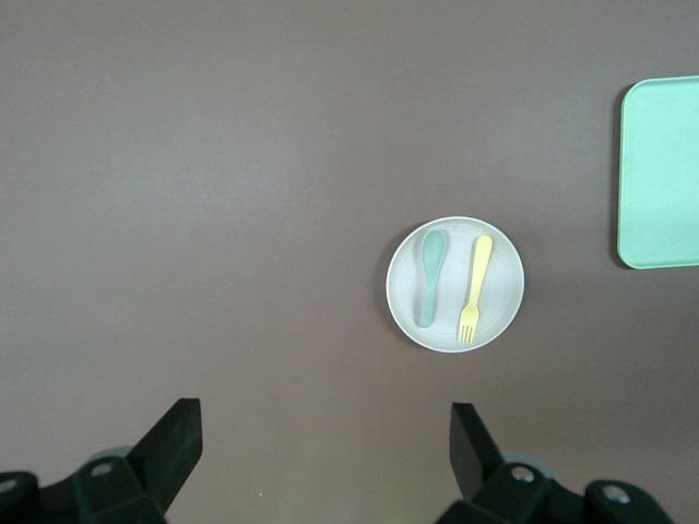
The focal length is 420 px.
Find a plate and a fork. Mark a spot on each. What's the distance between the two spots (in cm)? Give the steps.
Plate: pixel (453, 285), depth ≈ 63.0 cm
Fork: pixel (475, 285), depth ≈ 62.3 cm
Gap in the image plane ≈ 3.1 cm
Depth gap = 63.0 - 62.3 = 0.7 cm
Straight-line distance = √(gap in the image plane² + depth gap²) = √(3.1² + 0.7²) = 3.2 cm
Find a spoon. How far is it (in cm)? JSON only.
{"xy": [428, 278], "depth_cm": 62.1}
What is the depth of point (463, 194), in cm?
61.3
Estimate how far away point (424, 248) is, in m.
0.61
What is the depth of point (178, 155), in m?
0.60
